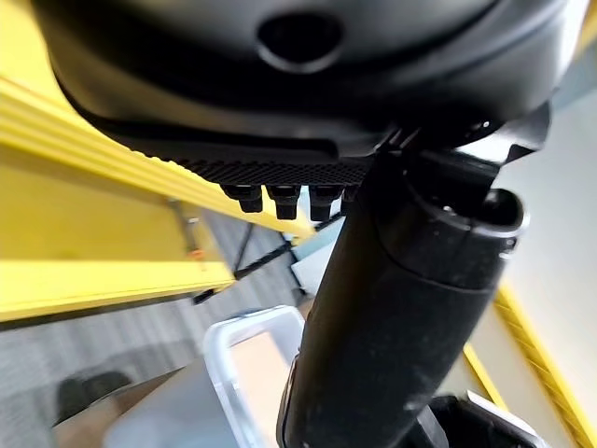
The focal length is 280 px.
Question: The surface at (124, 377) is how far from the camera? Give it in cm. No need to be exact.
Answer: 78

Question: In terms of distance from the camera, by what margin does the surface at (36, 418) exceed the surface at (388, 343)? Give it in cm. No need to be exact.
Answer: 50

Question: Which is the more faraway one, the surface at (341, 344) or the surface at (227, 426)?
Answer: surface at (227, 426)

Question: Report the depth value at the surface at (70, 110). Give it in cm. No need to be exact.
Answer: 24

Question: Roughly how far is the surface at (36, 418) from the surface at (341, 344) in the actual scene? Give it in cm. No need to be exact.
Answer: 84

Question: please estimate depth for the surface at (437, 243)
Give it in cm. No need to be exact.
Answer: 6

